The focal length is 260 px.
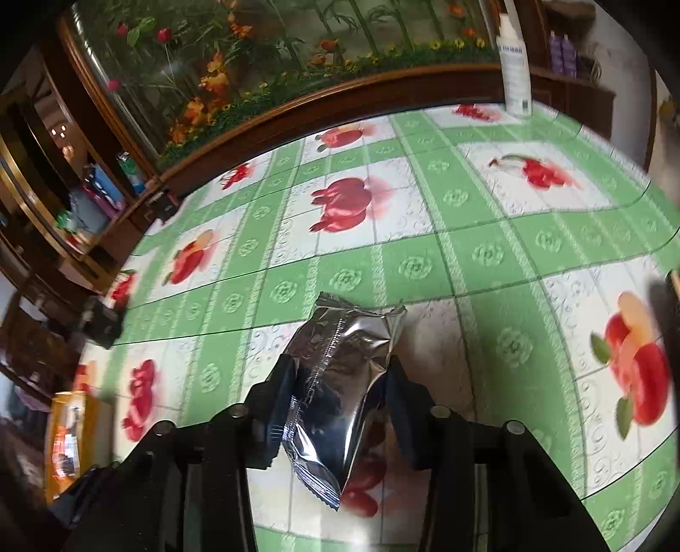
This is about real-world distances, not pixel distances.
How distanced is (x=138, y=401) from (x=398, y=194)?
32.6 centimetres

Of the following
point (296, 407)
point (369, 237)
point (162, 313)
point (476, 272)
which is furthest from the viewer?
point (162, 313)

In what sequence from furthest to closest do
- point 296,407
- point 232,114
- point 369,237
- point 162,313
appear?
point 232,114, point 162,313, point 369,237, point 296,407

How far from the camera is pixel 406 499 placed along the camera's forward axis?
0.094 m

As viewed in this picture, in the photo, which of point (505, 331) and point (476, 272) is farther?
point (476, 272)

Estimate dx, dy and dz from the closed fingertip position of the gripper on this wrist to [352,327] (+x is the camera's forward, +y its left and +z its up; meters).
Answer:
(-0.006, -0.007, 0.020)

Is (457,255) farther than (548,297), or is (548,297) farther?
(457,255)

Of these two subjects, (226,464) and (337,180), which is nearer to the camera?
(226,464)

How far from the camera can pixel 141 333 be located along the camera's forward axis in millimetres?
250

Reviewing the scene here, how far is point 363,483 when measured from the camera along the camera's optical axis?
0.105m

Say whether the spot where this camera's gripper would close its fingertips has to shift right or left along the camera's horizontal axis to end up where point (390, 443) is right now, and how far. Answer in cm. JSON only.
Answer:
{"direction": "right", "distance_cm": 2.6}

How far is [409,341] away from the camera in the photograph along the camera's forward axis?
0.143 m

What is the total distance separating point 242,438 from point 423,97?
1.173 metres

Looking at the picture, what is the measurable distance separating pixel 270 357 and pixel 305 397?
0.070m

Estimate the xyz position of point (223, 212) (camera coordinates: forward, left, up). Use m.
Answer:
(0.340, 0.162, 0.117)

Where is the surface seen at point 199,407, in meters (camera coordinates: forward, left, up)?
(0.164, 0.102, -0.086)

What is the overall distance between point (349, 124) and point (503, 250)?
0.346 meters

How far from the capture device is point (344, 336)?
121 millimetres

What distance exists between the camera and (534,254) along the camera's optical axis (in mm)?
142

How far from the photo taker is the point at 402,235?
19.4 cm

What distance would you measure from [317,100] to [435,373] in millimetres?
1077

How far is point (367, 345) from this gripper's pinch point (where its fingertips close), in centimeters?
2.3

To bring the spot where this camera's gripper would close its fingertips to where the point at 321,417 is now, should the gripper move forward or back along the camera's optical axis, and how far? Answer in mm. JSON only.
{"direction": "back", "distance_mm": 30}

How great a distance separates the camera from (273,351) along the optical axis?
0.562 ft

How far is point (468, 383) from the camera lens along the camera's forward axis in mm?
117

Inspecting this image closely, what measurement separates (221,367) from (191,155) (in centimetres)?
122.8

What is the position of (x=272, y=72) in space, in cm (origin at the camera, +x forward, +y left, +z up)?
(77.8, 26.6, 92.4)
